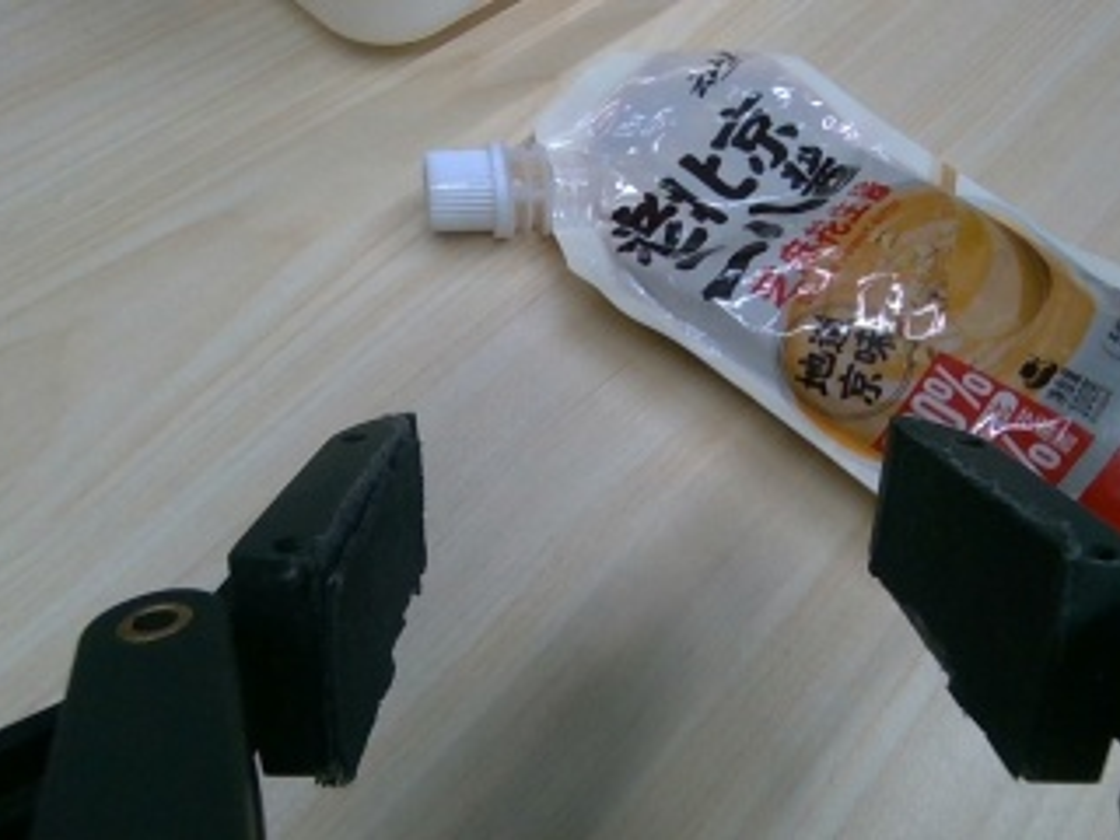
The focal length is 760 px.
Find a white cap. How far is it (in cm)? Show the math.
Position in the image: (467, 183)
Edge pixels: (427, 198), (510, 189)
Span in pixels = sqrt((510 - 427)^2 + (198 - 189)^2) = 83 px
Real span ≈ 1.8 cm
Distance from the camera = focal length * real span / span in pixels = 760 * 1.8 / 83 = 16.5 cm
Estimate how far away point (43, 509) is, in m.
0.144
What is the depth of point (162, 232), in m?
0.174
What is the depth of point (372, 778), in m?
0.127
